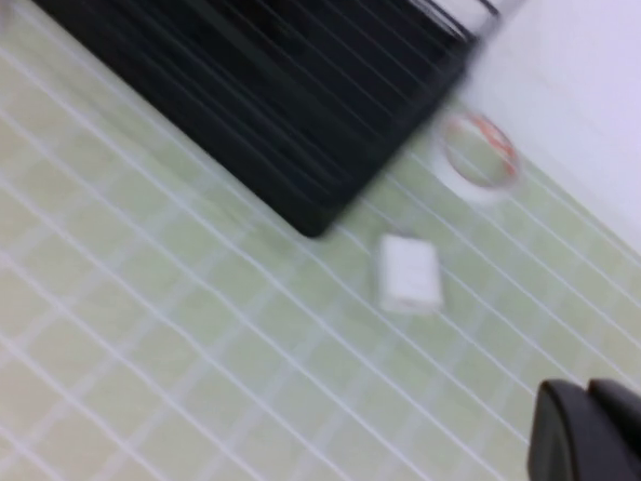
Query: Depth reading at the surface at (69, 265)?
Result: 454 millimeters.
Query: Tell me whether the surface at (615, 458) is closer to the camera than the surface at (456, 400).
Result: Yes.
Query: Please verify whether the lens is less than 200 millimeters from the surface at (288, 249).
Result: No.
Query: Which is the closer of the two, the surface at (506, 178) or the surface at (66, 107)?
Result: The surface at (66, 107).
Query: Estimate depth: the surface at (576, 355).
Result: 567 millimeters.
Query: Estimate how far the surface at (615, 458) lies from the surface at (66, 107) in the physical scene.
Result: 498 millimeters.
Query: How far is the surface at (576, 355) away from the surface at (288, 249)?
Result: 268 millimeters.
